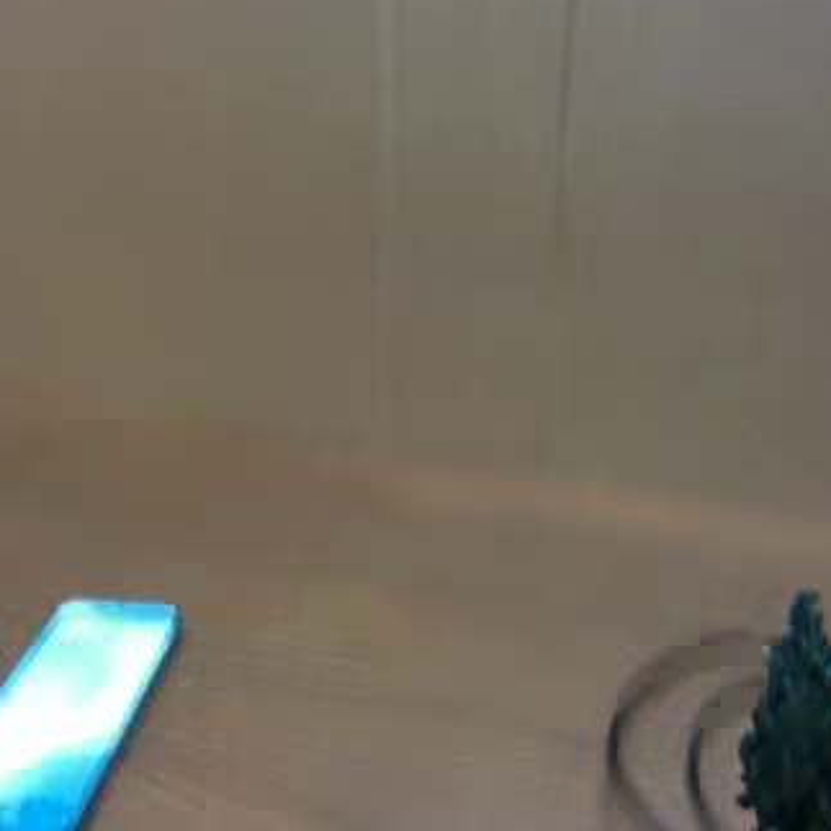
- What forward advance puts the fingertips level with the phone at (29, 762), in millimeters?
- 197 millimeters
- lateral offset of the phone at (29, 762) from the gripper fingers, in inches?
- 6.1 inches to the left
